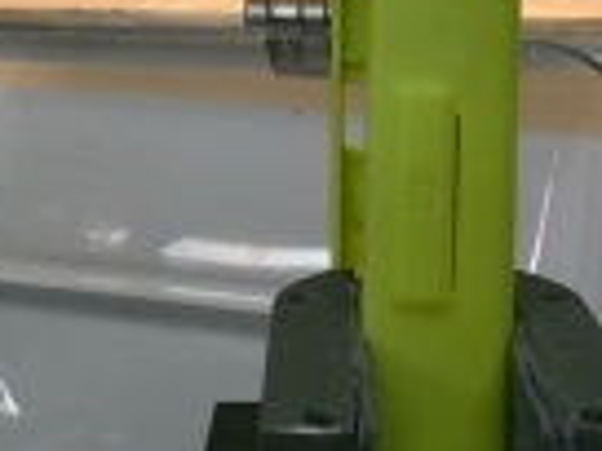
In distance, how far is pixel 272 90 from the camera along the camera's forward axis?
0.704 feet

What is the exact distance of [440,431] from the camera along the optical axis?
9.0 cm

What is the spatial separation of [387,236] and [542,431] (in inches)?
0.88

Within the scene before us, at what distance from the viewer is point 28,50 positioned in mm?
224

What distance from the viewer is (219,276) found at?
0.938ft

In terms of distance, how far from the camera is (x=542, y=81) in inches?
7.21

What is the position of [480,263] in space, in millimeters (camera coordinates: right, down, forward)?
(17, 4, 88)

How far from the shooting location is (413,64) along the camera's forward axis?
0.291ft

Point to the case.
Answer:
(427, 205)

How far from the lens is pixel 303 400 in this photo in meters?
0.080

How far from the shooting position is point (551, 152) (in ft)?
0.655

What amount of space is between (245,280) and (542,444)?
0.677 ft

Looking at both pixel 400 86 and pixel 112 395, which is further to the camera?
pixel 112 395

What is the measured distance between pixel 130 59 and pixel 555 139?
94 mm

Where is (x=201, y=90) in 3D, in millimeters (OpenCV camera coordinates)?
(-22, -30, 222)
